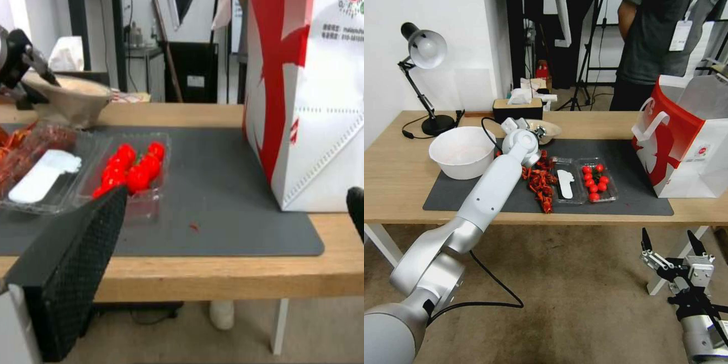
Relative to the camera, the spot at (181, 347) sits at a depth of 114.5 cm.
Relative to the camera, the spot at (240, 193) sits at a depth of 36.6 cm.
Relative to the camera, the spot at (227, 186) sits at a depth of 38.3 cm.
